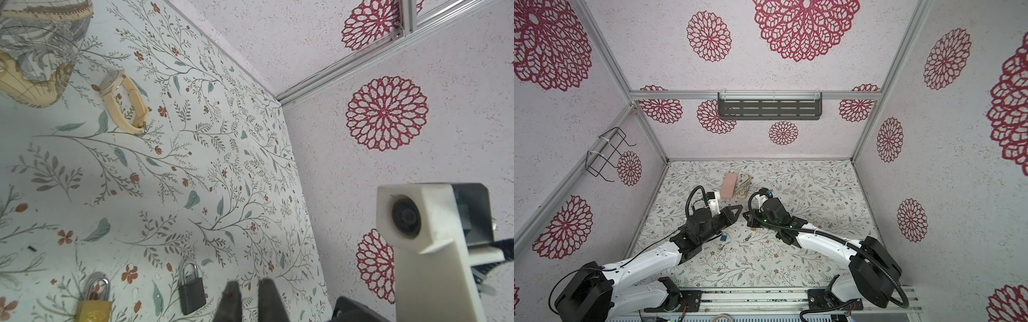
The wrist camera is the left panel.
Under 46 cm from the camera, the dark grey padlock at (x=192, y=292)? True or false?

true

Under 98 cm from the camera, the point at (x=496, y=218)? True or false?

true

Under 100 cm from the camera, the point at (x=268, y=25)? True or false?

true

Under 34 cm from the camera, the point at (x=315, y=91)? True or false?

false

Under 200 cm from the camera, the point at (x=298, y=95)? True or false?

true

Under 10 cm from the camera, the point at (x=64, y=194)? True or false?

false

